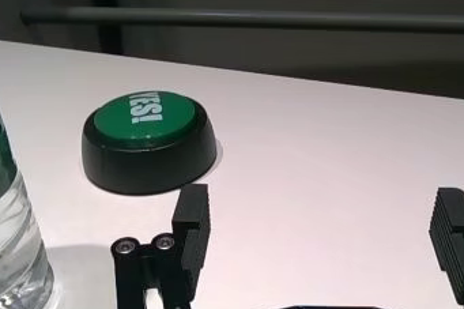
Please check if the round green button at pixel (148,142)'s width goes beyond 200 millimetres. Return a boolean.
False

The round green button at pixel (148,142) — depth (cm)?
~31.7 centimetres

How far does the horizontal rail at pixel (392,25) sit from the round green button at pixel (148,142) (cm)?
~50.4 centimetres

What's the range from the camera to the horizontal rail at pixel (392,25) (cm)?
~73.9 centimetres

